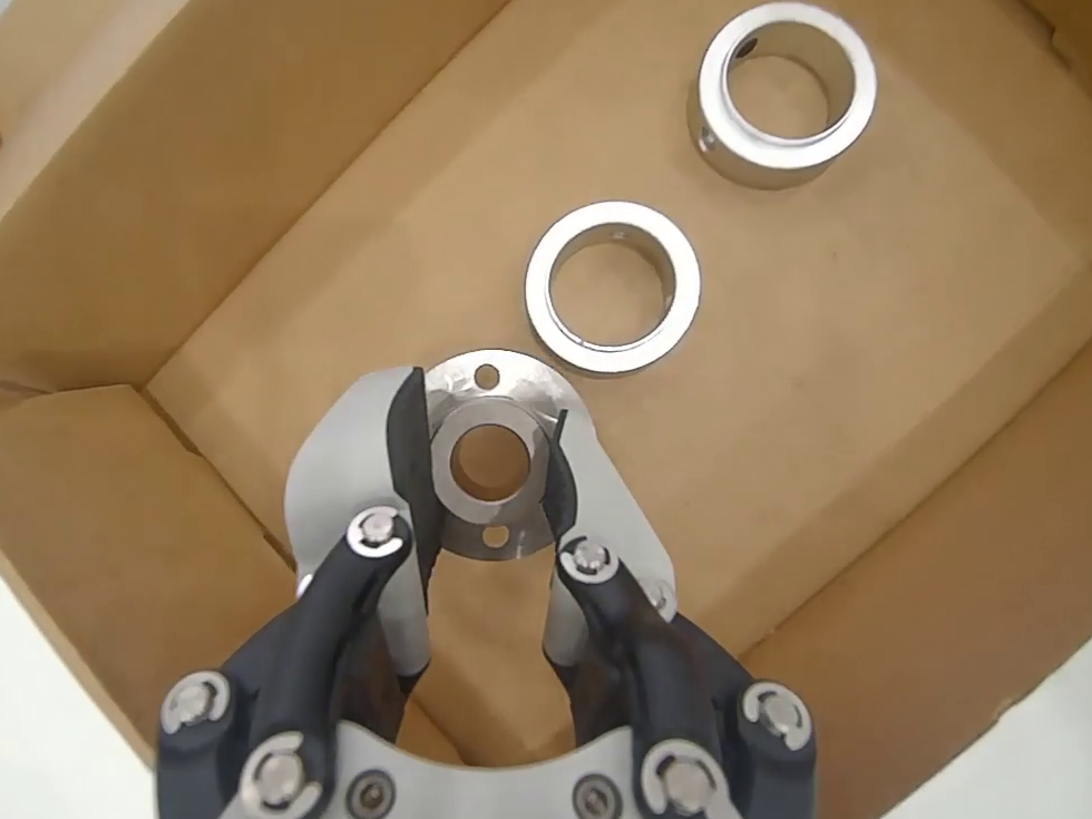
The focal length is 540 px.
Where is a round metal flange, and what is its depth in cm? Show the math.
Position in the image: (799, 32)
Edge pixels: (755, 185), (813, 6)
Size in pixels = sqrt((813 - 755)^2 + (185 - 6)^2) = 188 px
Real size ≈ 5.2 cm
Depth = focal length * real size / size in pixels = 540 * 5.2 / 188 = 14.9 cm
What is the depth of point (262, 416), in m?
0.182
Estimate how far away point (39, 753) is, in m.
0.209
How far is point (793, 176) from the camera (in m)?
0.150
